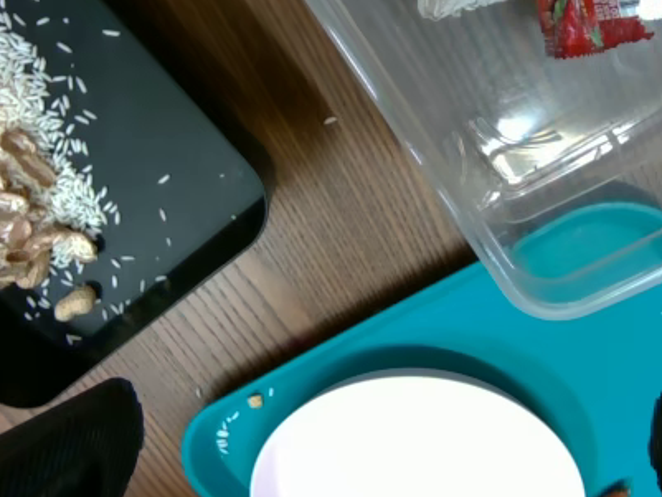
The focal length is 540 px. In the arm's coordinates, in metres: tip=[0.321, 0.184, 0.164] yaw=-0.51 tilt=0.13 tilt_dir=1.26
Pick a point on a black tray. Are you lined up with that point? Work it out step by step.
Black tray: at (152, 137)
Where the gripper would land: (405, 172)
Error right in the image ~ -0.120 m
Error up in the image ~ 0.015 m
Image right, in the arm's axes = (cos(yaw), sin(yaw)) = (cos(-0.51), sin(-0.51)) = (0.873, -0.488)
Image up, in the arm's axes = (-sin(yaw), cos(yaw)) = (0.488, 0.873)
Move = error right * image right + error up * image up = -0.120 * (0.873, -0.488) + 0.015 * (0.488, 0.873) = (-0.097, 0.072) m
New position = tip + move = (0.321, 0.184) + (-0.097, 0.072) = (0.224, 0.256) m
Length of the move = sqrt((-0.097)**2 + 0.072**2) = 0.121 m
Lined up (within 0.02 m)? 0.121 >= 0.02, so no
